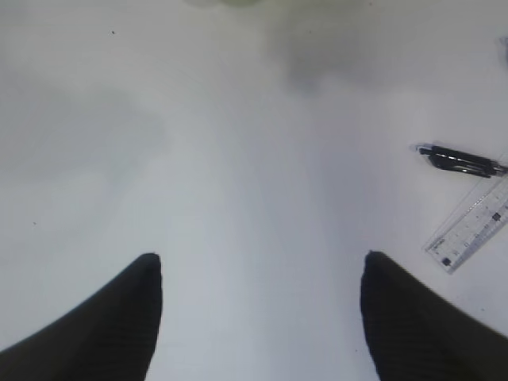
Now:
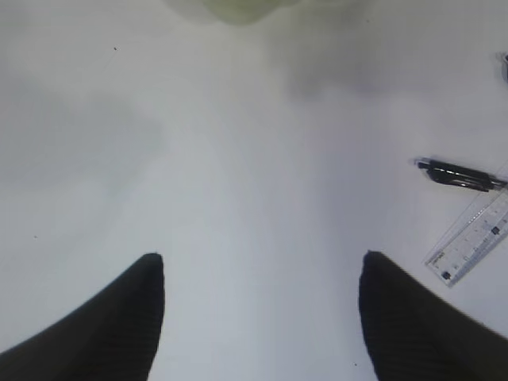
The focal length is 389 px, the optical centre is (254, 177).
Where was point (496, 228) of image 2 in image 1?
[497, 215]
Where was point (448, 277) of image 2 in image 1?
[448, 263]
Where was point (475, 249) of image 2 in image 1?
[476, 236]
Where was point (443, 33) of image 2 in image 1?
[447, 16]
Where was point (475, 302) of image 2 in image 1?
[475, 289]
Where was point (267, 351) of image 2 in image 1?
[267, 336]
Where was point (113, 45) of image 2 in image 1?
[111, 27]
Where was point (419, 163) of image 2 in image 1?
[420, 149]
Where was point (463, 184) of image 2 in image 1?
[464, 170]
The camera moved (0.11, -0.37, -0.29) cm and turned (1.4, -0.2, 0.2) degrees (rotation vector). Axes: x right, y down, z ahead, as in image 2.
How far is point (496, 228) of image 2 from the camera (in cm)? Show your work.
Match in image 1: (497, 215)
Lens distortion: small
Corrected for the turn = (497, 215) rotated by (-1.4, 0.2, -0.2) degrees = (500, 224)
Disparity in x = 500 - 496 = 4 px, too small to triangulate
Depth by eye ≈ 30.4 cm
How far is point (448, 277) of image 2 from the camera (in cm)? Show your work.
Match in image 1: (448, 263)
Lens distortion: small
Corrected for the turn = (448, 263) rotated by (-1.4, 0.2, -0.2) degrees = (451, 272)
Disparity in y = 272 - 277 = -5 px, too small to triangulate
Depth by eye ≈ 30.7 cm
